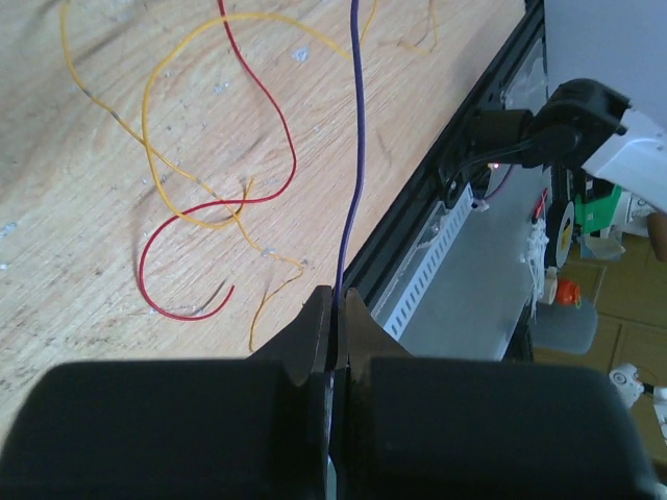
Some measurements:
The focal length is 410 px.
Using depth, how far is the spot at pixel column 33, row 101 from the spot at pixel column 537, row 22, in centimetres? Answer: About 69.4 cm.
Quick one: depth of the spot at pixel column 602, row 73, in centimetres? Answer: About 66.0 cm.
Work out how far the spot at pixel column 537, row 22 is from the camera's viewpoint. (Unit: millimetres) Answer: About 623 mm.
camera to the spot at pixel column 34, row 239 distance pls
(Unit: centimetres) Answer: About 18.3 cm.
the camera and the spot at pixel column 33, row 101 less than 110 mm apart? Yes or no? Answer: No.
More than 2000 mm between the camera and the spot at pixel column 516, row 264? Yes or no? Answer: No.
